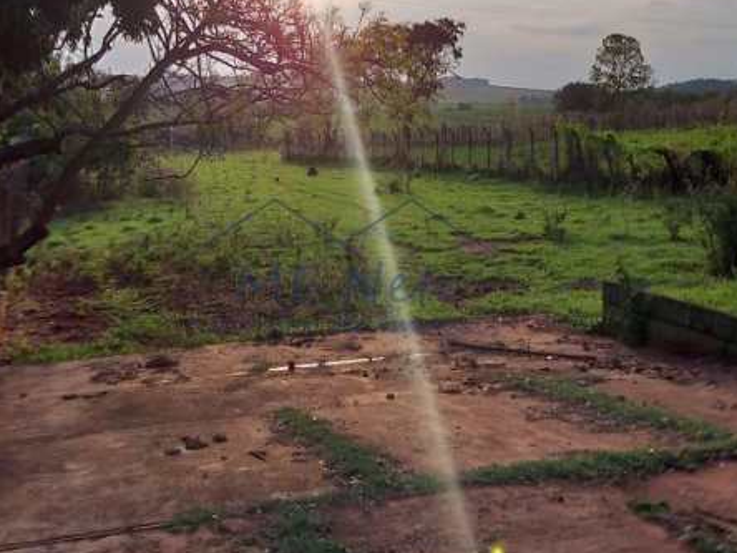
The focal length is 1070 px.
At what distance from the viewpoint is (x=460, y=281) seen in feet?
38.8

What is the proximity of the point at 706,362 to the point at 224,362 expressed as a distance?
3458mm

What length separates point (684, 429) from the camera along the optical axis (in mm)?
5489

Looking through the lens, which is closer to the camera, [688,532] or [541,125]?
[688,532]

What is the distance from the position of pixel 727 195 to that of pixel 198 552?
766cm

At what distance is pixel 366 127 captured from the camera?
1203 cm

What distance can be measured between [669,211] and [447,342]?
709 cm

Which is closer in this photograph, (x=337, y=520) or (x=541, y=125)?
(x=337, y=520)

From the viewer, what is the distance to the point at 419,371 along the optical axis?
7404 millimetres

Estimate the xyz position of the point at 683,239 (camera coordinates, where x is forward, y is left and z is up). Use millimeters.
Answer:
(14203, -4145, 481)

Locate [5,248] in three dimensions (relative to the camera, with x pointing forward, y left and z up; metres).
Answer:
(8.90, 3.05, 0.24)

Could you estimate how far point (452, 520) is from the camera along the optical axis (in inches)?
168

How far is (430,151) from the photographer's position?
111 feet

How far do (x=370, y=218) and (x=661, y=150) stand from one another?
5.43 metres

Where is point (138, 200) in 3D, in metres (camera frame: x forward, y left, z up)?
(24.80, 5.36, 1.78)

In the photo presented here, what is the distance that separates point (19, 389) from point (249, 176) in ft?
73.7

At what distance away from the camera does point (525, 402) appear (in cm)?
636

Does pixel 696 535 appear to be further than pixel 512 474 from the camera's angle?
No

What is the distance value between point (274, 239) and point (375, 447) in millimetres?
10051

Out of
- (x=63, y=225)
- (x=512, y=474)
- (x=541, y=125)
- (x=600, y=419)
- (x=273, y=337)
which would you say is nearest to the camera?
(x=512, y=474)

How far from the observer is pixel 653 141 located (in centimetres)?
2580

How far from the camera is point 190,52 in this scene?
31.7ft

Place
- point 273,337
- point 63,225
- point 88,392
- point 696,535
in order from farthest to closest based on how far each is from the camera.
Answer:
point 63,225, point 273,337, point 88,392, point 696,535
